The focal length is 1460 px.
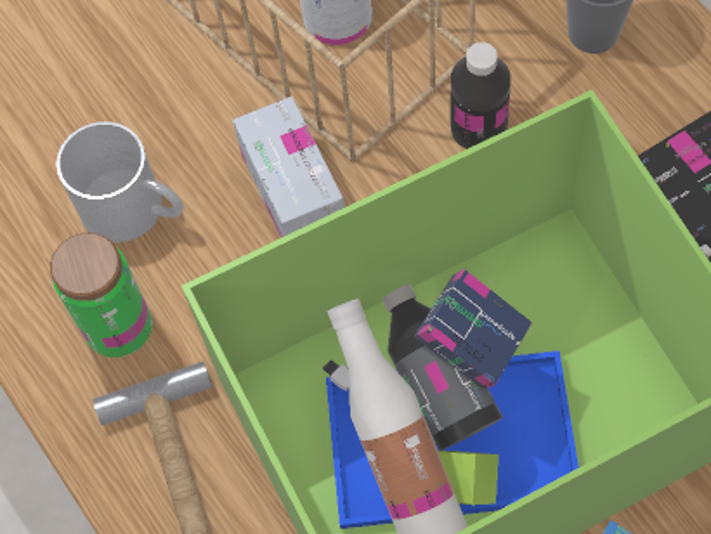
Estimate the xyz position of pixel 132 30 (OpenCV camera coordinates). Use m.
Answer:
(-0.242, -0.258, 1.607)

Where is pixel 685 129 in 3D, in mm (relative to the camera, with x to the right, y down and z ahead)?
(344, -144, 1506)

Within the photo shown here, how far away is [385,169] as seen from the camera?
4.978 feet

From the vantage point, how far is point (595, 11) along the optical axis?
1.475m

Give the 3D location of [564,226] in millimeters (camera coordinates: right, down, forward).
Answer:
(212, -41, 1475)

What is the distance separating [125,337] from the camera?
4.608 ft

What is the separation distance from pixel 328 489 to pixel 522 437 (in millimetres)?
190

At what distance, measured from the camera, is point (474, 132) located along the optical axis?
4.873ft

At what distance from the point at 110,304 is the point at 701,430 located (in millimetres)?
537

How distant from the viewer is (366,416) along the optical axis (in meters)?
1.262

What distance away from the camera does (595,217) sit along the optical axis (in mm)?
1422

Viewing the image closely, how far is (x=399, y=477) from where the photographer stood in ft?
4.142

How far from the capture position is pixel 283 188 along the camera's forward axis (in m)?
1.431

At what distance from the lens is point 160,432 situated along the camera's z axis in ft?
4.538
